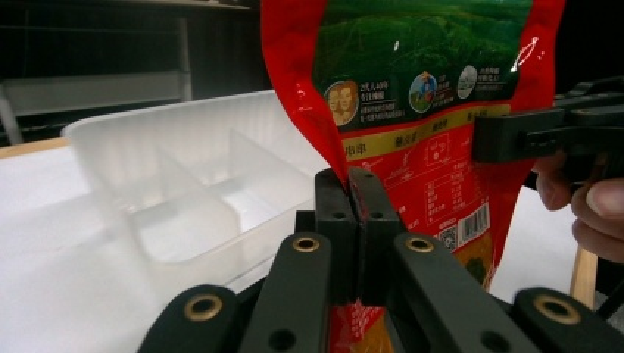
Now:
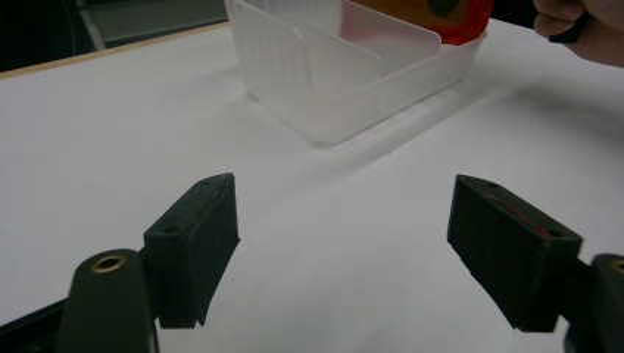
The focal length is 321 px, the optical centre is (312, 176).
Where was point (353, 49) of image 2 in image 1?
[214, 199]
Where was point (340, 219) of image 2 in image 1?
out of view
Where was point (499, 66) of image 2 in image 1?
hidden
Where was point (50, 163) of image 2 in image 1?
out of view
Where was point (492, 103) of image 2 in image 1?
hidden
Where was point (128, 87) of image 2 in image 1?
out of view
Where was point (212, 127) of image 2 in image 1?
[42, 281]
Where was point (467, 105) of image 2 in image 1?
hidden
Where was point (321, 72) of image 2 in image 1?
[191, 211]
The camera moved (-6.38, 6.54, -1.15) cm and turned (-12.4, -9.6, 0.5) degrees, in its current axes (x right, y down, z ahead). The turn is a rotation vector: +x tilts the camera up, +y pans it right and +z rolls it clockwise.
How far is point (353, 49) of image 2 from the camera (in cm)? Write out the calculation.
In image 1: (214, 199)
Lens distortion: small
With the camera's turn undone = (214, 199) rotated by (12.4, 9.6, -0.5) degrees = (270, 130)
Parallax in x = 270 − 353 = -83 px
Pixels from centre = 270 − 312 = -42 px
Depth = (focal length × move right − pixels from centre × move ahead) / parallax = (321 × (-6.38) − (-42) × (-1.15)) / (-83) = (-2047.98 − 48.3) / (-83) = -2096.28 / (-83) = 25.3 cm
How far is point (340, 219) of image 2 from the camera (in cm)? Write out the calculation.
In image 1: out of view, so can't triangulate
Depth by eye ≈ 20.8 cm
